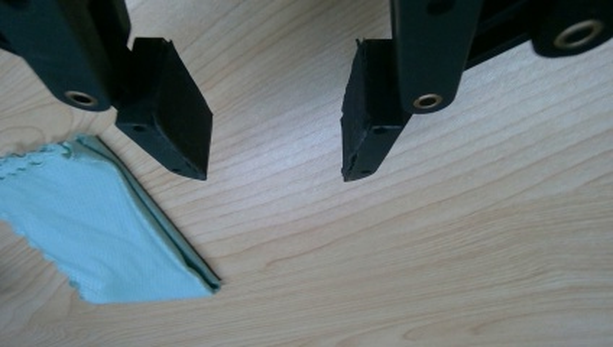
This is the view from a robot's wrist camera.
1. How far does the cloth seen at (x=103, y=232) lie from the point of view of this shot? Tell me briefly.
Roughly 0.202m from the viewpoint.
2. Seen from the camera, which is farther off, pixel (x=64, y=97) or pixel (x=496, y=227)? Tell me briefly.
Probably pixel (x=496, y=227).
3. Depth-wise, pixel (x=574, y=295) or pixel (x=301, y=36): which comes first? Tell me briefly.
Pixel (x=301, y=36), by the look of it.
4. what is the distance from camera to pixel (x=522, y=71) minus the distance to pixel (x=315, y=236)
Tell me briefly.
Just about -0.065m.
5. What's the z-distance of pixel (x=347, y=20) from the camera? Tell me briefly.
That's 0.105m.
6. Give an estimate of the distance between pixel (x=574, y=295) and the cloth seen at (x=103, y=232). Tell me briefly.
Straight line: 0.271m.
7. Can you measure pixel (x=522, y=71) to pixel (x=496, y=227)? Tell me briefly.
Around 0.072m, point to point.
